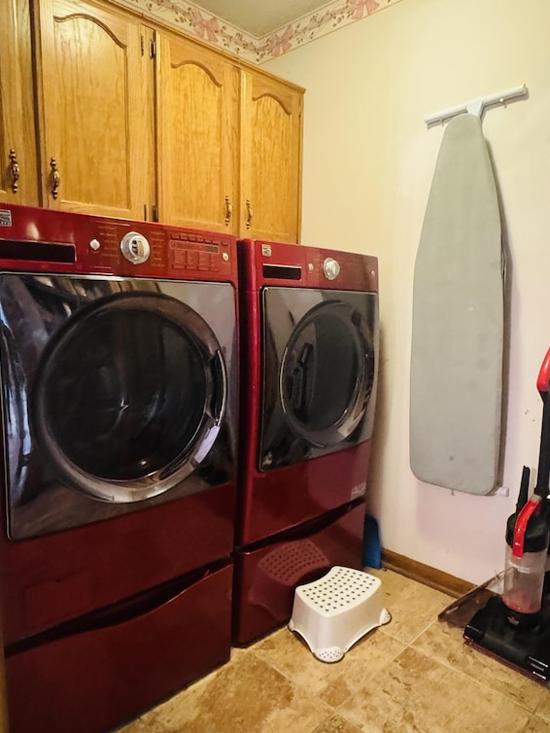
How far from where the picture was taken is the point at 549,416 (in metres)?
1.62

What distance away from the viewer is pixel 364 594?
1.77m

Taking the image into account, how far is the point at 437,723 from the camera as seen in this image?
139 centimetres

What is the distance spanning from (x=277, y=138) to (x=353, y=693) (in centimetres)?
217

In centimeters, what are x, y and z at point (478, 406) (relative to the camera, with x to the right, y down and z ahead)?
(73, 15, 182)

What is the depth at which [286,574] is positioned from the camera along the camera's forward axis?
1778 millimetres

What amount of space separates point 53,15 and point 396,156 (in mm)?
1299

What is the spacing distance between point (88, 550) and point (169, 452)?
31 centimetres

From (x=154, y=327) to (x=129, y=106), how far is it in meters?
0.95

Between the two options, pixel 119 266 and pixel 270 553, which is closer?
pixel 119 266

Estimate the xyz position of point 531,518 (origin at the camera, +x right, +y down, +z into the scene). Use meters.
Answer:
(0.81, 0.48, 1.60)

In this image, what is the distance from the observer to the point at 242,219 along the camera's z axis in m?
2.19

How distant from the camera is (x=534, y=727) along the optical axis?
4.49ft

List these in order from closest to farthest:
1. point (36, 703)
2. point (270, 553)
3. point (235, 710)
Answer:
point (36, 703) → point (235, 710) → point (270, 553)

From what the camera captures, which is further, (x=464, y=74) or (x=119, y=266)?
(x=464, y=74)

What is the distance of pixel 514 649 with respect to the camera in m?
1.60

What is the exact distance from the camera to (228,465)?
4.91 feet

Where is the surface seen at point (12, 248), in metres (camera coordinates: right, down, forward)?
(-0.55, -0.25, 1.08)

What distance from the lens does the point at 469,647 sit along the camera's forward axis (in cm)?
170

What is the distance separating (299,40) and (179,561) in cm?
234

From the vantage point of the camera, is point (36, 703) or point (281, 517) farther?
point (281, 517)

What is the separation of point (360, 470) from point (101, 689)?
3.71ft

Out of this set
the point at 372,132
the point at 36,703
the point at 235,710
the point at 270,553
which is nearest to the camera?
the point at 36,703
